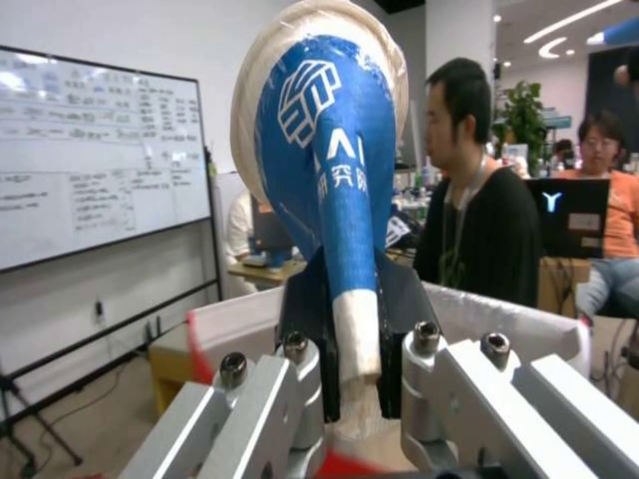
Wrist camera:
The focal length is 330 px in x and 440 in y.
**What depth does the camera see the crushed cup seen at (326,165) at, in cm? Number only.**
12.1

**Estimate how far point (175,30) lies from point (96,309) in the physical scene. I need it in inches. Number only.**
68.6

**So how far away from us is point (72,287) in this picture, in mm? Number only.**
2155

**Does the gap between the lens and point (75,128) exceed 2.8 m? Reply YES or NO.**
NO

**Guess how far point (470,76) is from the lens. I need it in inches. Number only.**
37.1

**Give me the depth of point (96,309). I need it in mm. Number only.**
2307

